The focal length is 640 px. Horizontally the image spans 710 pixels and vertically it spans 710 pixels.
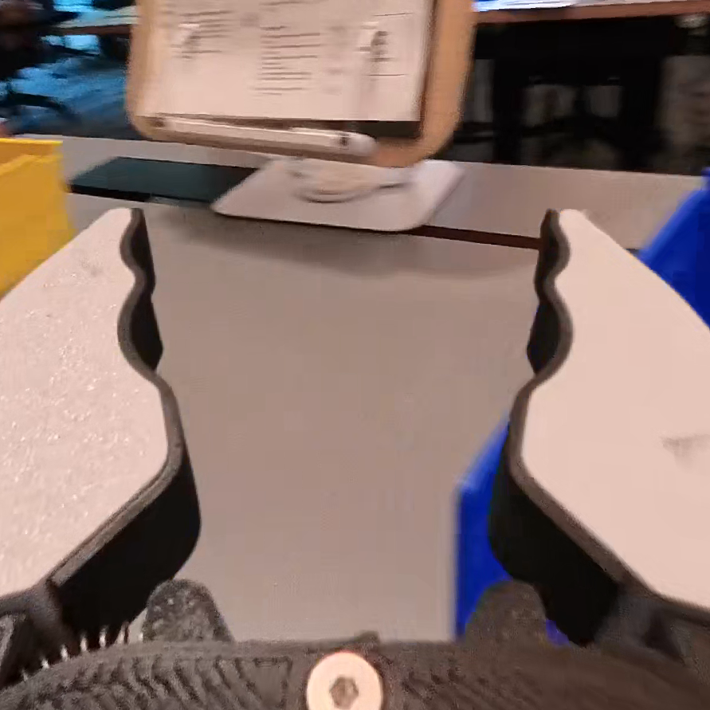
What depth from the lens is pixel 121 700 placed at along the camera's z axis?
55 mm

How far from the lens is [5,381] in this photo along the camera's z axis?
0.276ft

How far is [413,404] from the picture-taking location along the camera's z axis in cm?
38.2

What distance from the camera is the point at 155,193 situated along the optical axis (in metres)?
0.697

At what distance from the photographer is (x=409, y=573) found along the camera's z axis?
0.985ft
